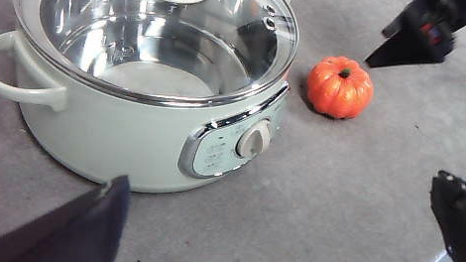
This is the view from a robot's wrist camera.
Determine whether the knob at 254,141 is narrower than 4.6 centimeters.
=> yes
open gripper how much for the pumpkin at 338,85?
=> Side to side, the width of the pumpkin at 338,85 is about 8.1 centimeters.
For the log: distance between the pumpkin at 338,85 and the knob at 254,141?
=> The pumpkin at 338,85 and the knob at 254,141 are 18.1 centimeters apart.
